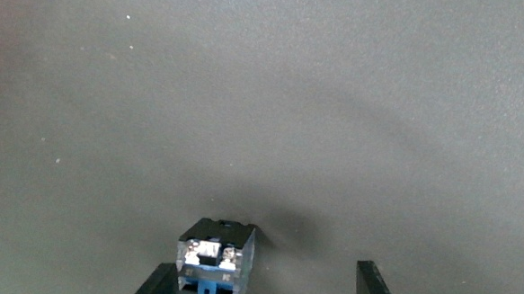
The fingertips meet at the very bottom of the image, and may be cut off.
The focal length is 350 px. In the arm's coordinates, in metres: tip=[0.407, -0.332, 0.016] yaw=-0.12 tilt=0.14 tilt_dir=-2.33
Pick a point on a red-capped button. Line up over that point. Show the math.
Red-capped button: pixel (212, 283)
Spot straight below the gripper: (275, 261)
Gap right in the image ≈ -0.023 m
Gap up in the image ≈ 0.008 m (measured parallel to the ground, though from here the point appears below the landing spot)
Image right, in the arm's axes = (cos(yaw), sin(yaw)) = (cos(-0.12), sin(-0.12)) = (0.993, -0.120)
Image up, in the arm's axes = (-sin(yaw), cos(yaw)) = (0.120, 0.993)
Move = gap right * image right + gap up * image up = -0.023 * (0.993, -0.120) + 0.008 * (0.120, 0.993) = (-0.022, 0.011) m
Goal = tip + move = (0.407, -0.332) + (-0.022, 0.011) = (0.385, -0.321) m
Length of the move = sqrt((-0.022)^2 + 0.011^2) = 0.025 m
Lined up before moving (within 0.02 m)? 0.025 >= 0.02, so no
